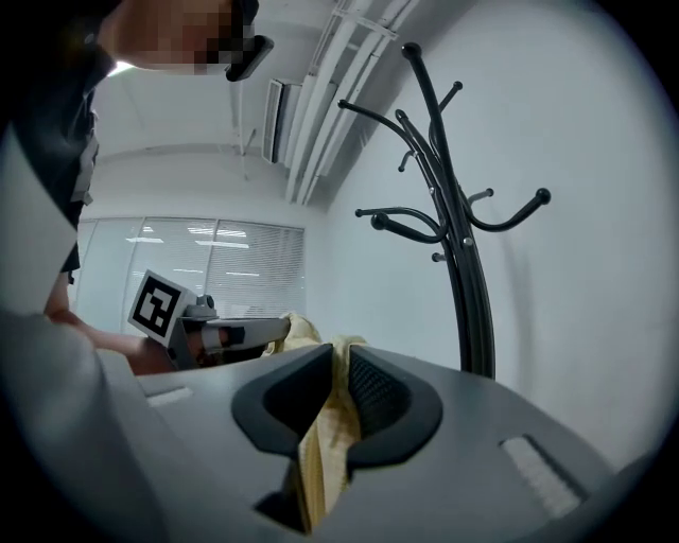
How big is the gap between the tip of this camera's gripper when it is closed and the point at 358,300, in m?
1.135

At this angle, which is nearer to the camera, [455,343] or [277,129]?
[455,343]

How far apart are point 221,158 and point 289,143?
148.6 cm

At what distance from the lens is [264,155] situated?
5.264 feet

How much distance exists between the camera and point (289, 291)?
68.41 inches

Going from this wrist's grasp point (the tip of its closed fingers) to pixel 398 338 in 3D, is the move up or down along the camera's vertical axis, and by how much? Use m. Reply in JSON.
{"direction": "down", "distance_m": 0.328}

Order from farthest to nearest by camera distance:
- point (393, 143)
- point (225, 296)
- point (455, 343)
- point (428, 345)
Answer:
1. point (225, 296)
2. point (393, 143)
3. point (428, 345)
4. point (455, 343)

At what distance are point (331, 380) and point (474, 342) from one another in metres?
0.186

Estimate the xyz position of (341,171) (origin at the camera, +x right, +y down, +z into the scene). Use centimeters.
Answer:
(-4.6, -120.6, 183.5)

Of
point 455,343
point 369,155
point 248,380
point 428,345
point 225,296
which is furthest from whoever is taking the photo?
point 225,296

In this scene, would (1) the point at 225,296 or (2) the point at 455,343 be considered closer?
(2) the point at 455,343

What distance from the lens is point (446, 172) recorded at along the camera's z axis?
0.680 ft

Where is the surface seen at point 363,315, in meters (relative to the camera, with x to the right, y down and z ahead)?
(0.135, 0.348, 1.124)

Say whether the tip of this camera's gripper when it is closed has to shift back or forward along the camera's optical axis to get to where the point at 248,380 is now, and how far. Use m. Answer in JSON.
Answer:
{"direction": "back", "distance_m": 0.051}

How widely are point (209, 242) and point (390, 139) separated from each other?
2085mm

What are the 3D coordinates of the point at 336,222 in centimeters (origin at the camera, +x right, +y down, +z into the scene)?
(-9.0, -51.7, 179.2)

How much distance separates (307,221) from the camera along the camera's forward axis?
2108mm

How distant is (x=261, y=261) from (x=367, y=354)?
1902mm

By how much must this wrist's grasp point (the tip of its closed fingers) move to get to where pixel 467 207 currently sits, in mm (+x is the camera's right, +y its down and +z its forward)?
(189, -142, 90)

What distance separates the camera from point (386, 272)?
3.075 feet

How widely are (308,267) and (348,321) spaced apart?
0.864 m

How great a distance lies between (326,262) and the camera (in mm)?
1998

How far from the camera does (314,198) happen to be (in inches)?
89.60

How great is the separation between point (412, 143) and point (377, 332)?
3.160 feet

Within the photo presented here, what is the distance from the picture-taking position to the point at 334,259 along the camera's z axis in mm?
1735

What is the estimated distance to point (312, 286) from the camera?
1820mm
